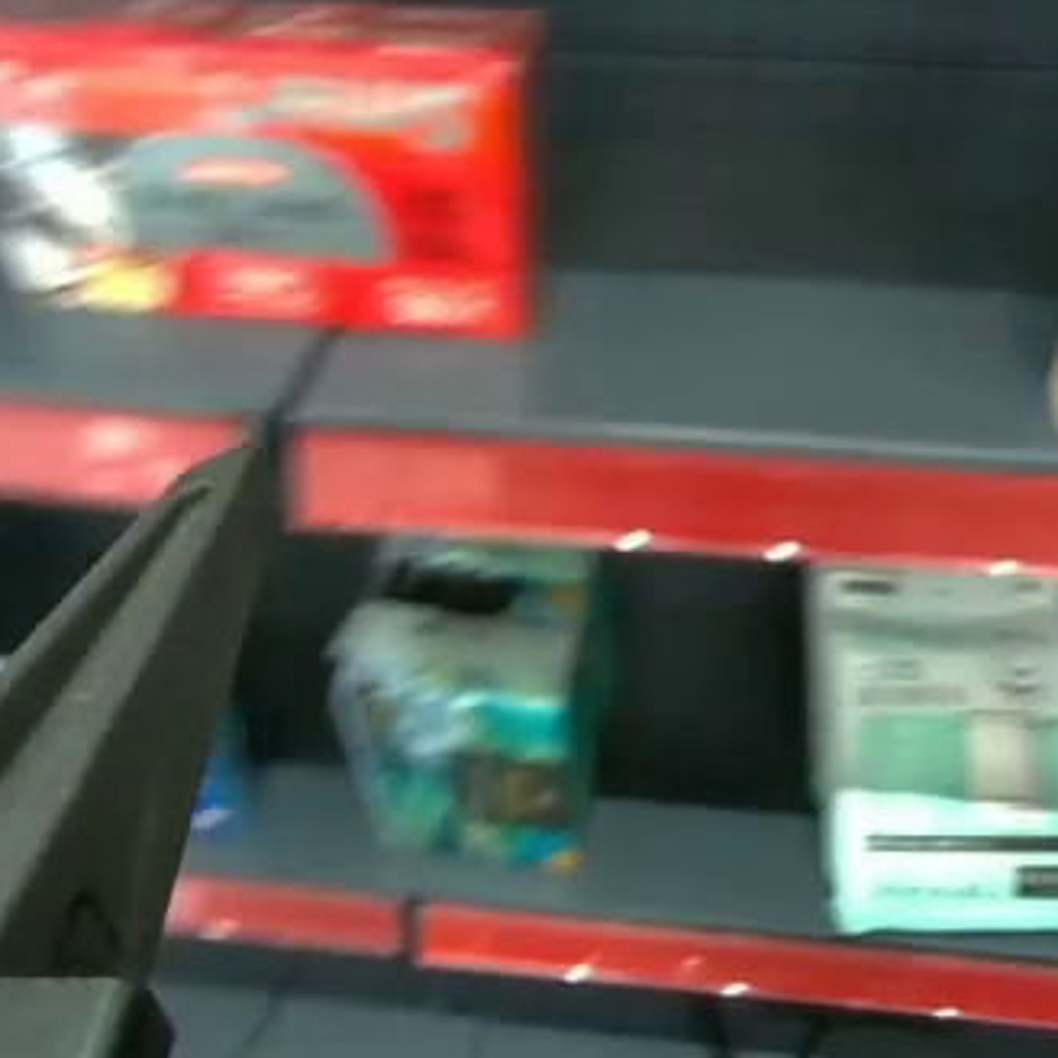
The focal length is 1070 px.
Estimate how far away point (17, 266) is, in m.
0.51
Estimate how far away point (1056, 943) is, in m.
0.68
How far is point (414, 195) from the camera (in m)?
0.43
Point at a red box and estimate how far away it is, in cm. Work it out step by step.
Location: (249, 159)
Edge pixels: (213, 315), (231, 3)
Size in pixels = sqrt((231 - 213)^2 + (315 - 3)^2) = 313 px
Real size: about 12.9 cm
Distance = focal length * real size / size in pixels = 1070 * 12.9 / 313 = 44.1 cm
